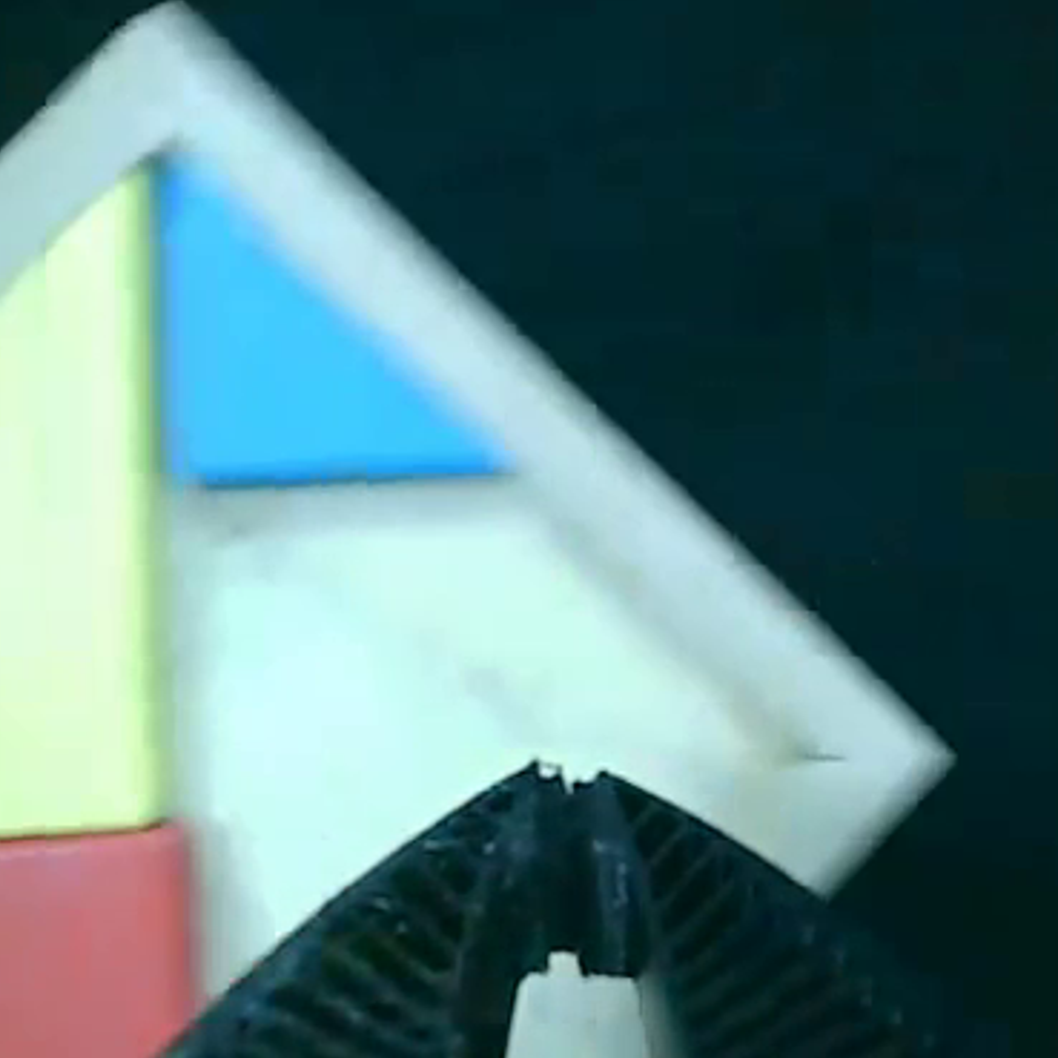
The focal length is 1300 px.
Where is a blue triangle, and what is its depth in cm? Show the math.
Position in the image: (273, 356)
Edges: (184, 474), (343, 308)
Apparent size = sqrt((343 - 184)^2 + (474 - 308)^2) = 230 px
Physical size: about 2.5 cm
Distance = focal length * physical size / apparent size = 1300 * 2.5 / 230 = 14.1 cm
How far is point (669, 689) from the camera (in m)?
0.15
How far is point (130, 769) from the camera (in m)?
0.14
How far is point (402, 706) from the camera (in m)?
0.15
